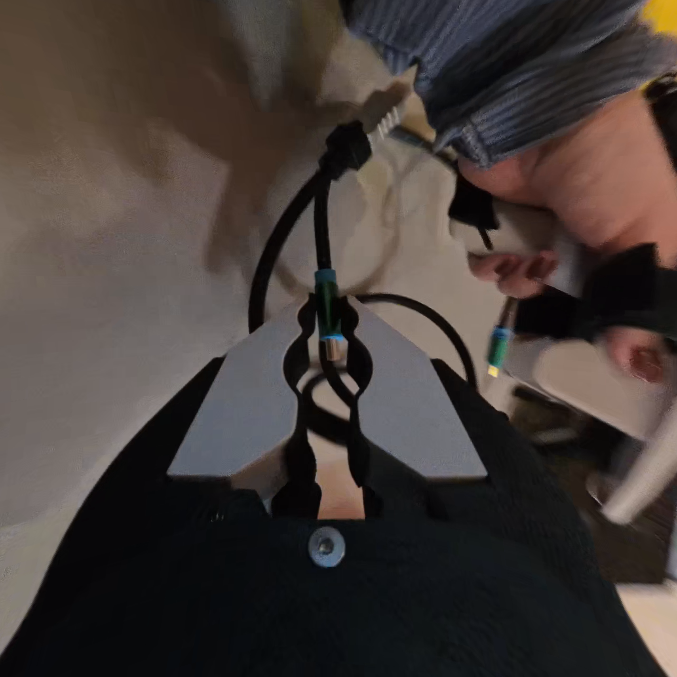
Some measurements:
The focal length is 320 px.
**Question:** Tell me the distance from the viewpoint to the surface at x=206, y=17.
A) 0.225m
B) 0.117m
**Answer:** B

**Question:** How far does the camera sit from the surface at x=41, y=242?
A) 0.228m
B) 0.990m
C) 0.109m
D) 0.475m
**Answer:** C

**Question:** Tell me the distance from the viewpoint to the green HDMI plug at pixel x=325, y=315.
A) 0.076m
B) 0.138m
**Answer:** B

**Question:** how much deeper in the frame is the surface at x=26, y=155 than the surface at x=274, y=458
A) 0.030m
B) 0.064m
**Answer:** A

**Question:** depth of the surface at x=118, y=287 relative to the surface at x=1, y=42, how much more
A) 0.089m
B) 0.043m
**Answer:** B

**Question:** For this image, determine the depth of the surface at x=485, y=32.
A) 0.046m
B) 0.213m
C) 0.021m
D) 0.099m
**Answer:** D

